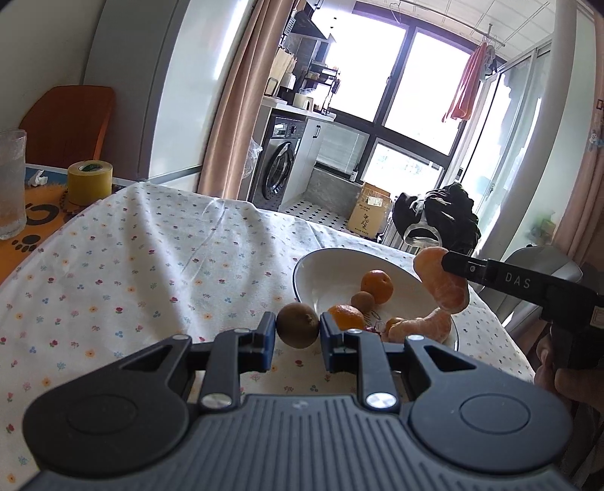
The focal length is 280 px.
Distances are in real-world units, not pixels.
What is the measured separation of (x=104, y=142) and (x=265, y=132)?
3.078ft

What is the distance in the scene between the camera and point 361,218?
2.515 meters

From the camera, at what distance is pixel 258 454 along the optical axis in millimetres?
43

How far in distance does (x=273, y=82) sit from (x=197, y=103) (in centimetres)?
79.7

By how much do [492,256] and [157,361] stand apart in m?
1.435

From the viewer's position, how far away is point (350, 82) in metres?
2.468

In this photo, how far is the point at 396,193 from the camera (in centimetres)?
269.3

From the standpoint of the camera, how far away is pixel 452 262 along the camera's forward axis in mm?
202

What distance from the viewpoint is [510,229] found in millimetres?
1043

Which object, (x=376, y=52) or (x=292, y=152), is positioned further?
(x=376, y=52)

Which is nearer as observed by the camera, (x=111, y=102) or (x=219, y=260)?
(x=219, y=260)

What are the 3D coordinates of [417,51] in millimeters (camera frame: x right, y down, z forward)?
(1169, -1969, 2041)

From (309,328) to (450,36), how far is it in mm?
3127

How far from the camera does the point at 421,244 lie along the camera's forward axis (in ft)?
3.920

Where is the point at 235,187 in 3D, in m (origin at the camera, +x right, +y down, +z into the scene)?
(-0.304, -0.313, 1.316)

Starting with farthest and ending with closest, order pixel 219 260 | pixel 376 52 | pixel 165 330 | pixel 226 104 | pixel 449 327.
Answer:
pixel 376 52, pixel 226 104, pixel 219 260, pixel 449 327, pixel 165 330

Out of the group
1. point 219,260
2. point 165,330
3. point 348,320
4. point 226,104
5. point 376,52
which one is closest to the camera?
point 165,330

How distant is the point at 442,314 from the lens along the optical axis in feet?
0.955

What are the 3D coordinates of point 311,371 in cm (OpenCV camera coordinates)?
(1.1, 10.6, 23.4)

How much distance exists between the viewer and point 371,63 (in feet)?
7.547

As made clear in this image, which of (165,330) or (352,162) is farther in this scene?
(352,162)

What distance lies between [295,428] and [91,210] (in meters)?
0.384

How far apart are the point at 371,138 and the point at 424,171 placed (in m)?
0.633
